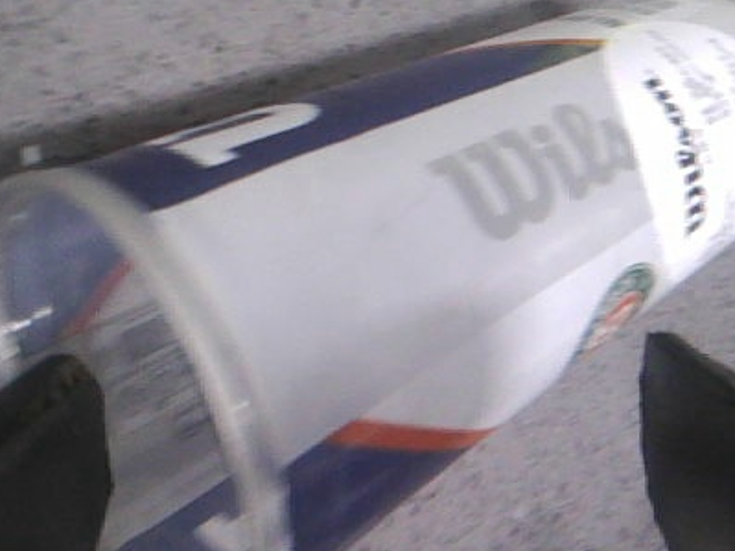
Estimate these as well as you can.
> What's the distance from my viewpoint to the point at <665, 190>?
about 0.176 meters
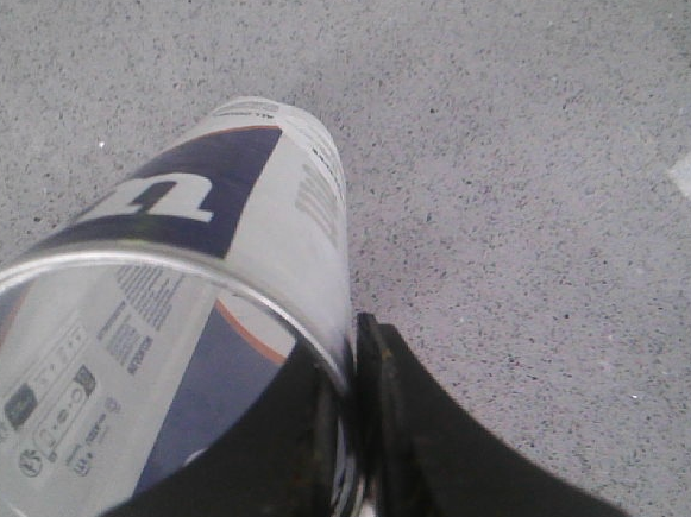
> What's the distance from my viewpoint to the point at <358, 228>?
about 0.328 meters
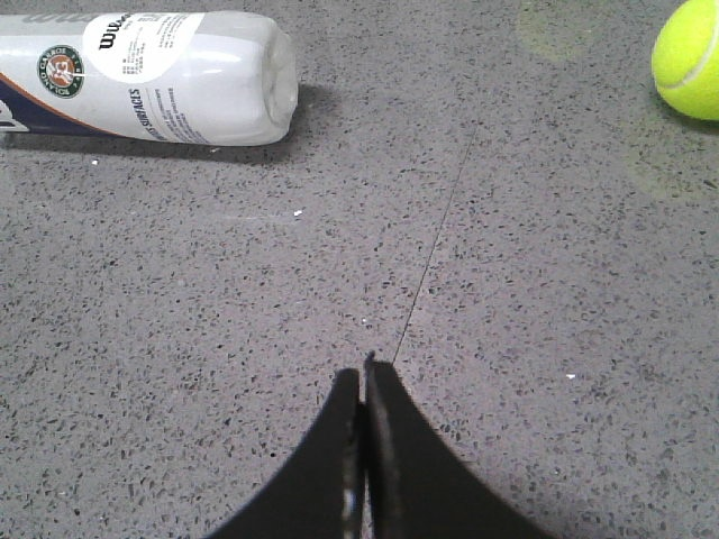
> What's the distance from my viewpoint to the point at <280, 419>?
about 0.225 meters
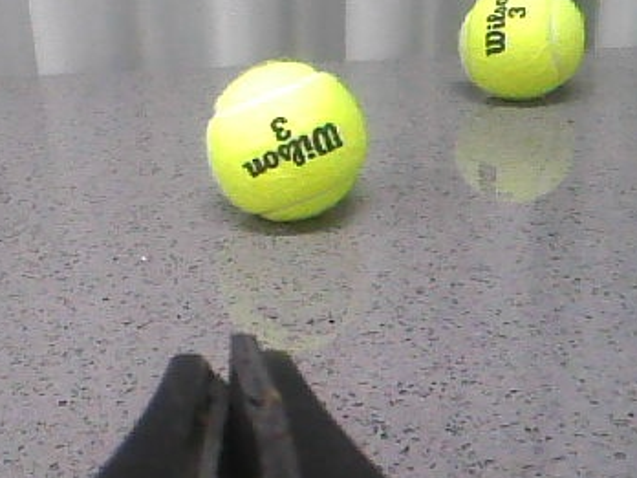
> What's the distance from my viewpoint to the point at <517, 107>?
about 0.533 meters
